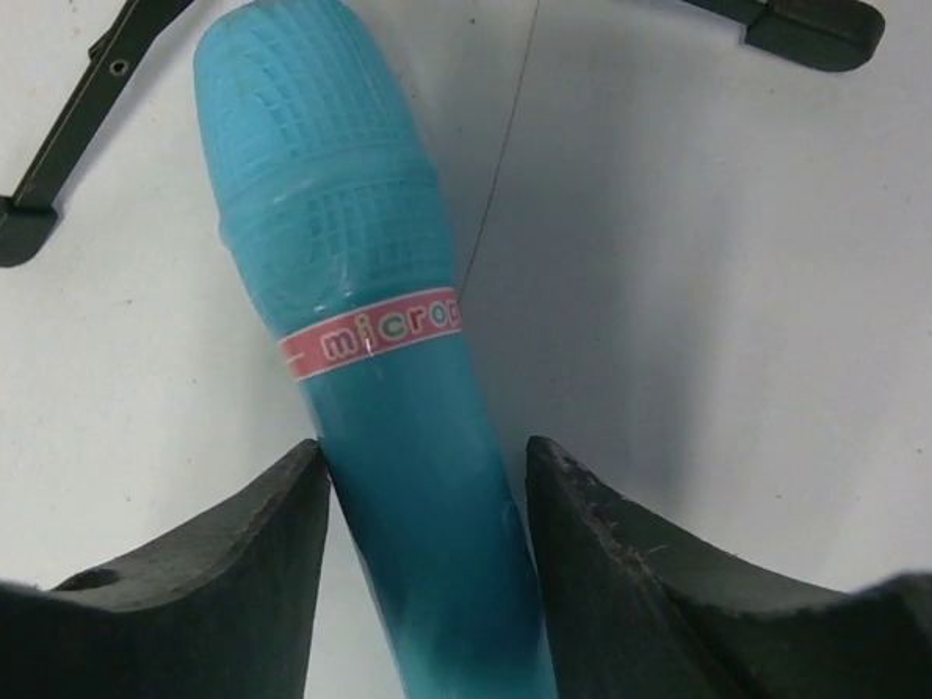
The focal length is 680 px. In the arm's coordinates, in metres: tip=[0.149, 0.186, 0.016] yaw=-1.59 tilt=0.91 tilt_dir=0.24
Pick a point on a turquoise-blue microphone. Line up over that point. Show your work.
Turquoise-blue microphone: pixel (348, 234)
Where the gripper would land: (427, 456)
Offset right in the picture ≈ -0.005 m
Offset up in the picture ≈ 0.044 m
Picture right, in the arm's axes = (cos(yaw), sin(yaw)) = (cos(-1.59), sin(-1.59)) = (-0.019, -1.000)
Picture up, in the arm's axes = (-sin(yaw), cos(yaw)) = (1.000, -0.019)
Move = offset right × picture right + offset up × picture up = -0.005 × (-0.019, -1.000) + 0.044 × (1.000, -0.019) = (0.044, 0.004) m
Goal = tip + move = (0.149, 0.186) + (0.044, 0.004) = (0.193, 0.190) m
Distance to move = √(0.044² + 0.004²) = 0.044 m
Lined up already (within 0.02 m)? 0.044 ≥ 0.02, so no
